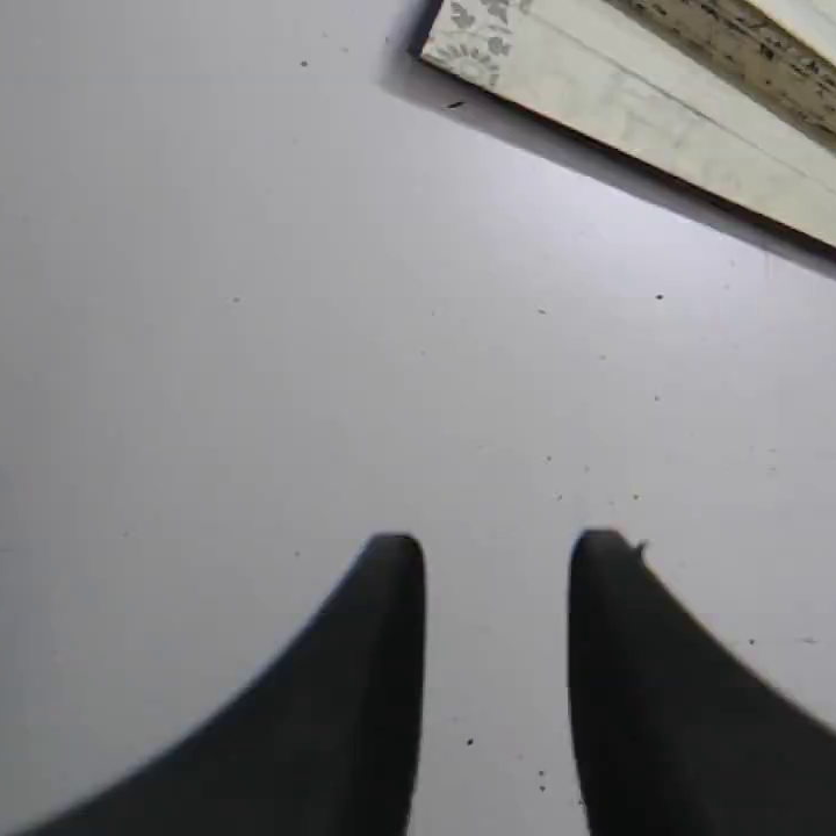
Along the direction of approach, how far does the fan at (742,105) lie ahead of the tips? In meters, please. Around 0.221 m to go.
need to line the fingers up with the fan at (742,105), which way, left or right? Right for the fan at (742,105).
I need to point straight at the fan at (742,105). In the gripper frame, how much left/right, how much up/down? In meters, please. It's 0.079 m to the right and 0.032 m up.
